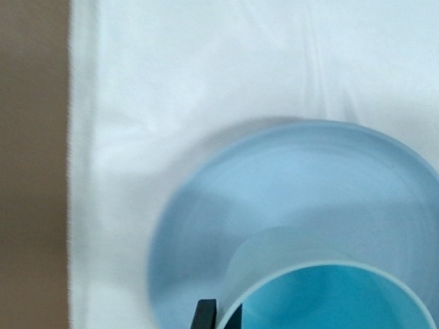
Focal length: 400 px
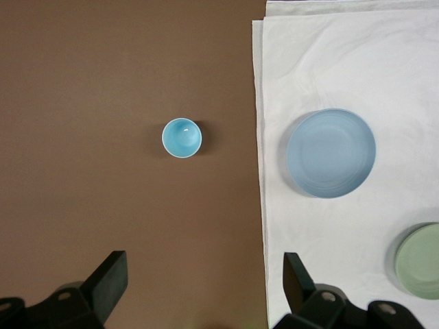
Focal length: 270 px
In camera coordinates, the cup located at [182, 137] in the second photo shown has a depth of 58.0 centimetres.
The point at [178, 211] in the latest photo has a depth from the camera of 61.6 centimetres.
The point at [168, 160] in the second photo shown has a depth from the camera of 59.6 centimetres.
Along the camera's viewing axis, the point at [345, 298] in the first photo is 20.3 centimetres out.
